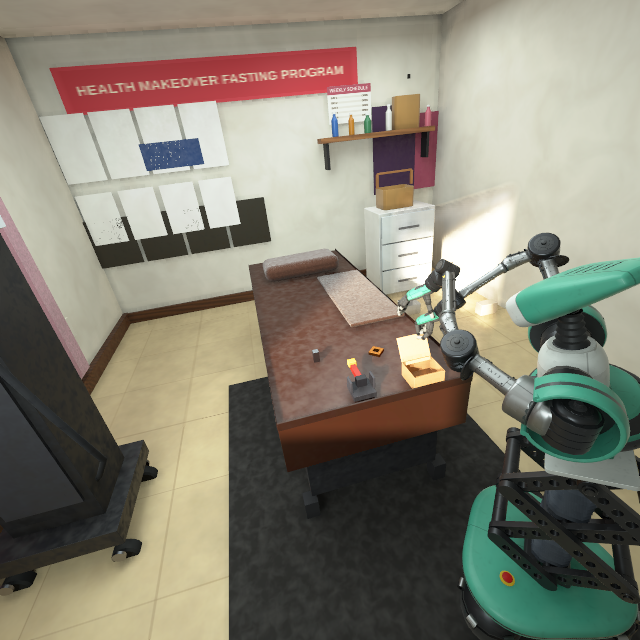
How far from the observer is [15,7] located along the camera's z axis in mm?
2278

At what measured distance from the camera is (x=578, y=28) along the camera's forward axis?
2.205 metres

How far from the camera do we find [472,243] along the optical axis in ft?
12.076

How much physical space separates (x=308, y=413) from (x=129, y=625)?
116.4cm

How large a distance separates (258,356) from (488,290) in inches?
99.06

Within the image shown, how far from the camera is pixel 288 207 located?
3.888 meters

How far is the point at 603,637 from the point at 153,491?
205.9 centimetres

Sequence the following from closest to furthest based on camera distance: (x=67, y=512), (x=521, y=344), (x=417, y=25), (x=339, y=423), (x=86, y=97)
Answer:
(x=339, y=423) < (x=67, y=512) < (x=521, y=344) < (x=86, y=97) < (x=417, y=25)

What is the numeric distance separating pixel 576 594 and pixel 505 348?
195.6 centimetres

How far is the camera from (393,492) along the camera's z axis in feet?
5.796

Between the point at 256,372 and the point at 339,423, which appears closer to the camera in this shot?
the point at 339,423

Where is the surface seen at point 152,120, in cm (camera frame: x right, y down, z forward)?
(-161.0, -191.7, 320.5)

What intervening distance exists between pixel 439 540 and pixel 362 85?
3995mm

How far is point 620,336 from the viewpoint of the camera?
234.1 centimetres

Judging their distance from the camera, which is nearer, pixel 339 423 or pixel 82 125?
pixel 339 423

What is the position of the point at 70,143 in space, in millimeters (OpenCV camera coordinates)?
(-2344, -1658, 3134)

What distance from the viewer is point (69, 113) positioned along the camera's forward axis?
119.79 inches

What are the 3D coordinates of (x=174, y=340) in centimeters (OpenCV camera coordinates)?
(-153.5, 21.6, 351.9)

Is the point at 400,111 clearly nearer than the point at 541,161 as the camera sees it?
No

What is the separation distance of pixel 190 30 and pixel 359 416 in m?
3.673

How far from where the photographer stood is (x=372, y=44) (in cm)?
338.5

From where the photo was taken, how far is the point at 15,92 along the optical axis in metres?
2.755

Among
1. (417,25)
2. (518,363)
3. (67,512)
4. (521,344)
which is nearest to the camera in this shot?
(67,512)
